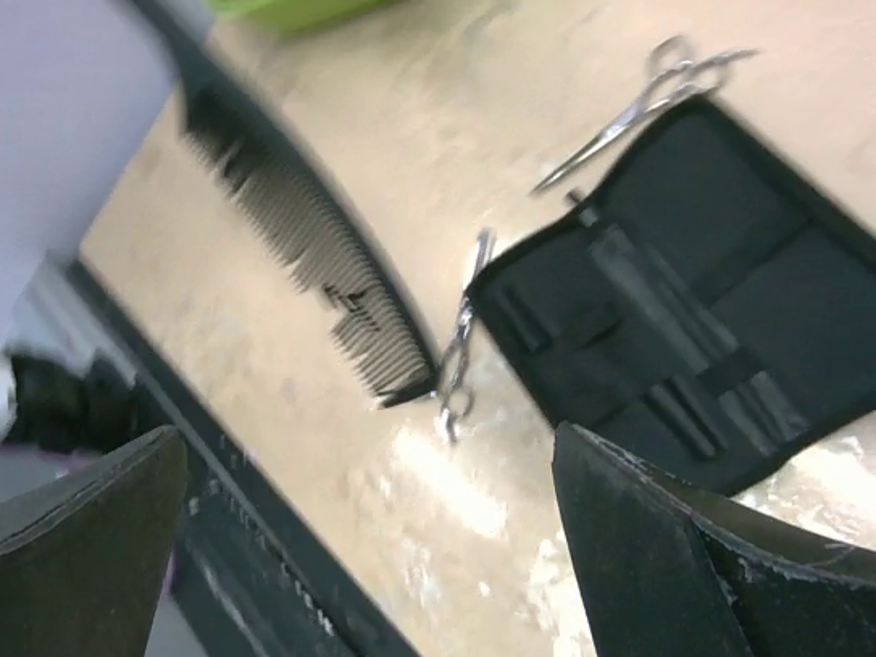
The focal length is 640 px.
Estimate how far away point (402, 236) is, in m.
0.55
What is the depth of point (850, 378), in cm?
35.2
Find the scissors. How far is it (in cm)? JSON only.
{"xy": [676, 73], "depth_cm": 45.2}
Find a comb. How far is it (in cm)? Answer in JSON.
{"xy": [289, 205], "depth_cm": 18.9}
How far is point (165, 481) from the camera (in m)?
0.14
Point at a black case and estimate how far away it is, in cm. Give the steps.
Location: (688, 318)
Opposite edges: (592, 193), (808, 443)
Size in pixels = sqrt((808 - 592)**2 + (443 - 193)**2) = 330 px
Real size ~ 21.3 cm
Distance from the camera = focal length * real size / size in pixels = 640 * 21.3 / 330 = 41.3 cm
